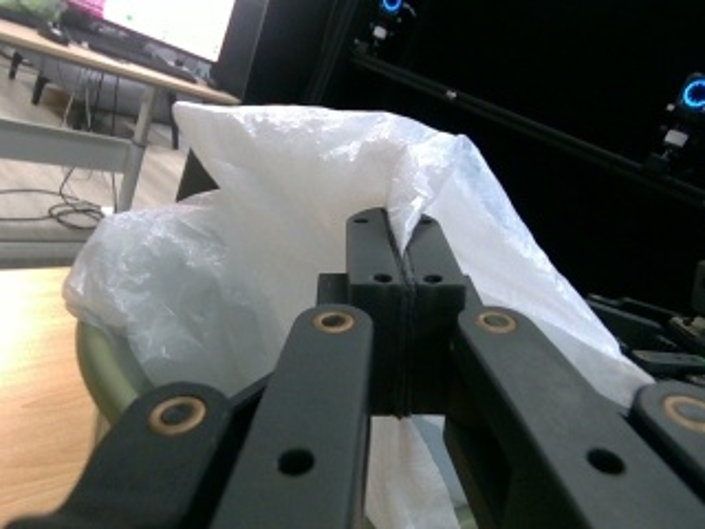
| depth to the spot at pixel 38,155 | 1.8 m |
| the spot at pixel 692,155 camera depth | 1.1 m |
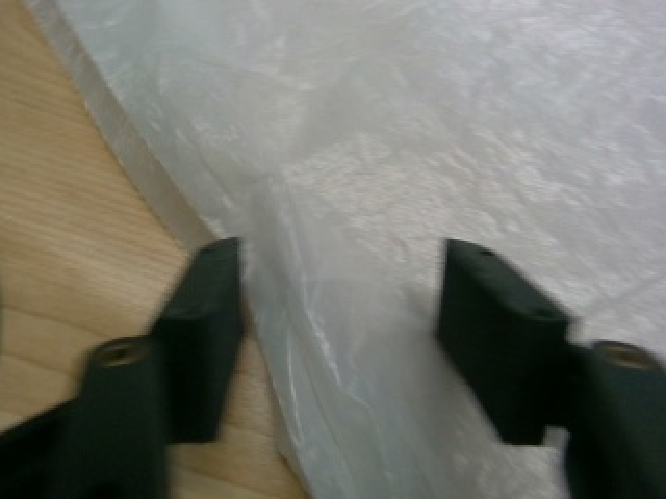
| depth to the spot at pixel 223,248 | 0.1 m |
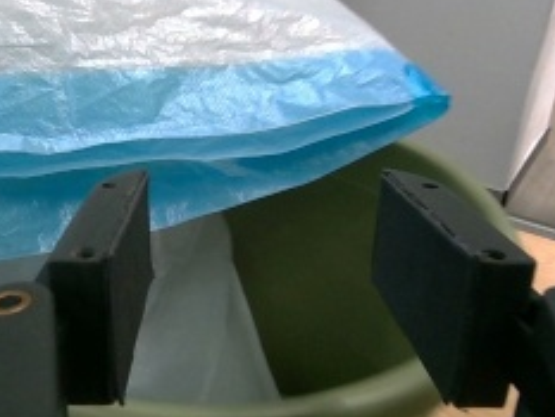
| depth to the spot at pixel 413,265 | 0.1 m |
